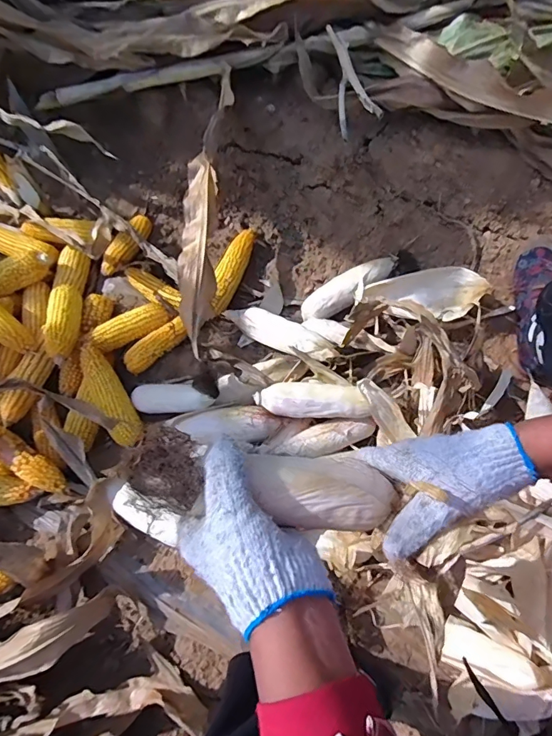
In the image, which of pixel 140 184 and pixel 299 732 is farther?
pixel 140 184

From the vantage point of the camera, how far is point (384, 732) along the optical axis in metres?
0.230

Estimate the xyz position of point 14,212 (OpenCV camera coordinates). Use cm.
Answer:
(-49.3, -29.1, 91.2)

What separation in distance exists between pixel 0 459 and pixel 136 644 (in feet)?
1.250

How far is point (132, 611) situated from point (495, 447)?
670 mm

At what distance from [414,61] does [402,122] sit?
0.307ft

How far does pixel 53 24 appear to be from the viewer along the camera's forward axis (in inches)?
32.87

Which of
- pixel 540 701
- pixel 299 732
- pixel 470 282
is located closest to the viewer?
pixel 299 732

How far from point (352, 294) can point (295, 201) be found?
9.72 inches

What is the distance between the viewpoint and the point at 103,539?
690mm

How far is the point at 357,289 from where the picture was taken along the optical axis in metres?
0.797

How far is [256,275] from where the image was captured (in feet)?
2.984

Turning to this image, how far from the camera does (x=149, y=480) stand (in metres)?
0.296

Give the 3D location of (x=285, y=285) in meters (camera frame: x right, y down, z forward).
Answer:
(0.024, -0.159, 0.880)

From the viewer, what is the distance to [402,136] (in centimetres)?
83.1

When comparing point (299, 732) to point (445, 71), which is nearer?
point (299, 732)

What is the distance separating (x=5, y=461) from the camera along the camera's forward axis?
754 mm

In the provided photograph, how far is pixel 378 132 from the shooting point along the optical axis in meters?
0.842

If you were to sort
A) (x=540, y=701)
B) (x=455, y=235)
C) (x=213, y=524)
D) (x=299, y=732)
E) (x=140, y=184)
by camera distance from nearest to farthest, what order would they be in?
(x=299, y=732)
(x=213, y=524)
(x=540, y=701)
(x=455, y=235)
(x=140, y=184)

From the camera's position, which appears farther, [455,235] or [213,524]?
[455,235]

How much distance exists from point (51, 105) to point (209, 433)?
2.355ft

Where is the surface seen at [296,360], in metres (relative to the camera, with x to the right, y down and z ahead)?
(0.040, -0.011, 0.772)

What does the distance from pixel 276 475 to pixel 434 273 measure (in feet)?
1.893
